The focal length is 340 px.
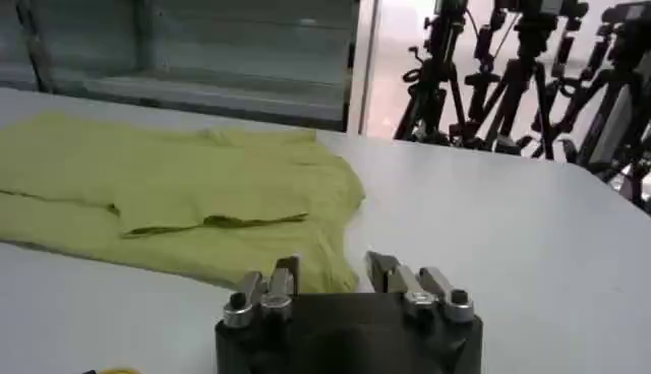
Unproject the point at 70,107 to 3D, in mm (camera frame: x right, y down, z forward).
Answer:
(-466, -156, 601)

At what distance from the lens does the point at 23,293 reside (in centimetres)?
21.1

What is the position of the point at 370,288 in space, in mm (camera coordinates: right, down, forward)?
(29, 67, 238)

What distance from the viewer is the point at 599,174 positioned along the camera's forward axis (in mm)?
1009

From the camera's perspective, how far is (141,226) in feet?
0.916

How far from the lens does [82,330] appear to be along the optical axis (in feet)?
0.620

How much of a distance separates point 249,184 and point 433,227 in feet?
0.644

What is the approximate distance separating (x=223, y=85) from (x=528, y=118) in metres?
1.110

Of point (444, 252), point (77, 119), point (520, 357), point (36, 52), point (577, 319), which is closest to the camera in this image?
point (520, 357)

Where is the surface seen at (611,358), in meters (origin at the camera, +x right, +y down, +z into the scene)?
(0.169, 0.098, 0.200)

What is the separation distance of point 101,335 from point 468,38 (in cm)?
147.0

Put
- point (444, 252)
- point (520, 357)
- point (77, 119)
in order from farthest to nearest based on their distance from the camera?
point (77, 119)
point (444, 252)
point (520, 357)

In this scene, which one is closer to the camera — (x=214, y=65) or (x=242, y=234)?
(x=242, y=234)

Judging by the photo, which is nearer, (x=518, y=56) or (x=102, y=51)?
(x=518, y=56)

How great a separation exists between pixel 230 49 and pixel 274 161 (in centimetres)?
110.8

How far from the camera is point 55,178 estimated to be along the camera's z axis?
350 millimetres

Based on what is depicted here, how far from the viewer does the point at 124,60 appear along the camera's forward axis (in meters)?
1.308

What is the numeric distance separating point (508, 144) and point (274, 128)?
86.7 cm

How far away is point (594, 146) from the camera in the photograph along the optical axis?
102.7 cm

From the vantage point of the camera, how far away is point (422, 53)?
3.489 ft

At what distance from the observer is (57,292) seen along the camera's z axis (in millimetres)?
214

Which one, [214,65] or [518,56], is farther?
[214,65]

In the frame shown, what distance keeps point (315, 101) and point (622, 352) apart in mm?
978
